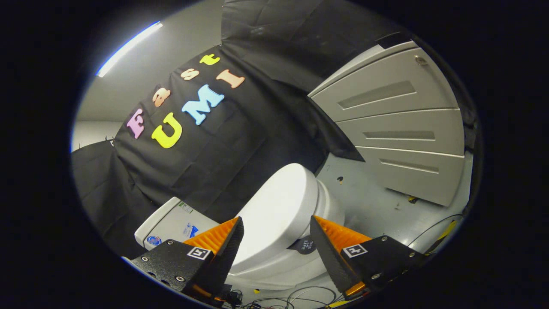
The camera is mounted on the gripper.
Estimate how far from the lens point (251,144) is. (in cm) Roughly 105.9 centimetres
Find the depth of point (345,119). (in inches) Roughly 12.8 inches
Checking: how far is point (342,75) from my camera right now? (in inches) Roughly 7.8 inches
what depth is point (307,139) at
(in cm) Roughly 116.9 centimetres
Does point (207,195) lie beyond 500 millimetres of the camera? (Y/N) Y
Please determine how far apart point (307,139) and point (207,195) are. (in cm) Roughly 96.8 centimetres
